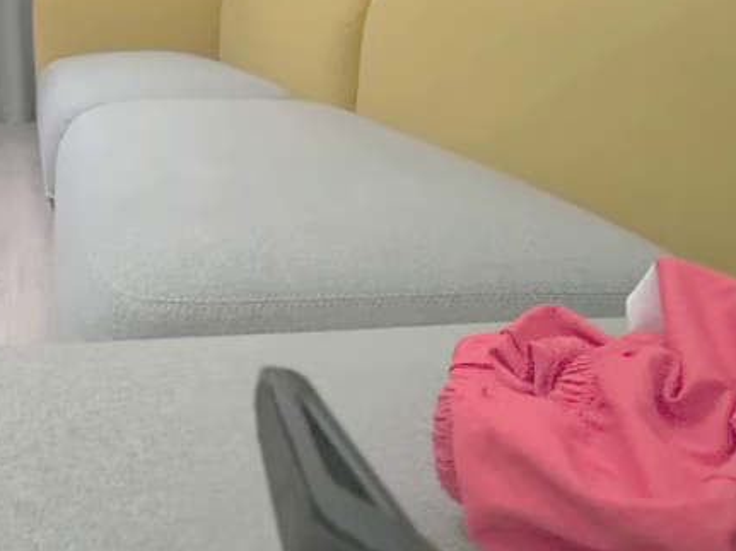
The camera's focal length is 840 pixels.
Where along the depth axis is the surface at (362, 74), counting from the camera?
~175.3 cm.
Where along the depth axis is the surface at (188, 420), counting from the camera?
~37.2 cm.
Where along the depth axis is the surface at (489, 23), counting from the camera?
~133.4 cm.
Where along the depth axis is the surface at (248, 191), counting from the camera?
~88.2 cm.
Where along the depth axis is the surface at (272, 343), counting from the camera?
~47.7 cm.
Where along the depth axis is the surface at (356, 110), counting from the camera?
~178.6 cm.
